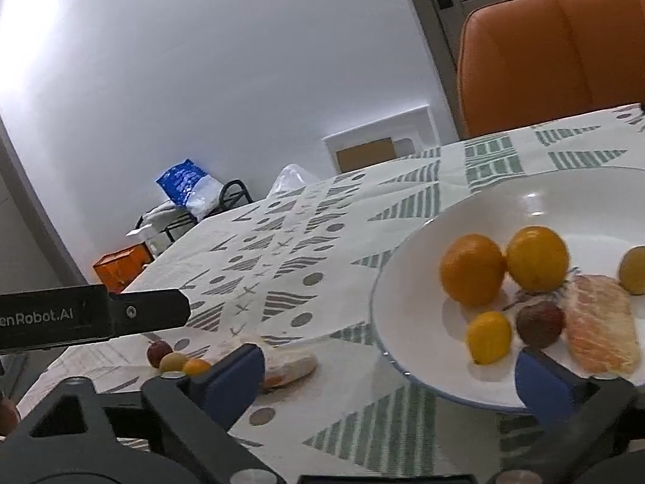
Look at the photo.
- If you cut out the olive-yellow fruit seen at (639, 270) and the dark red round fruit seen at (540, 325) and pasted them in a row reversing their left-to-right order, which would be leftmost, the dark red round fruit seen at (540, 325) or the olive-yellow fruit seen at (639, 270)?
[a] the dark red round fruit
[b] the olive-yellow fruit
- b
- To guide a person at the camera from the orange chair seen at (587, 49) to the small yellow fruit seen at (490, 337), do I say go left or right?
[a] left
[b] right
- a
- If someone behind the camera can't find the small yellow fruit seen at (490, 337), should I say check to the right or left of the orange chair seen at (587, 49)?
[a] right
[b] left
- b
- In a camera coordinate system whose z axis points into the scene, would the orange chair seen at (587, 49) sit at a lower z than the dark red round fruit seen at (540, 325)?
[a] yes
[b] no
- b
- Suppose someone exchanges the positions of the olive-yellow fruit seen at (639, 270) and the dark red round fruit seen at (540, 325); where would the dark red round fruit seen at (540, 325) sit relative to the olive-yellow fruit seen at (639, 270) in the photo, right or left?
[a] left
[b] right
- b
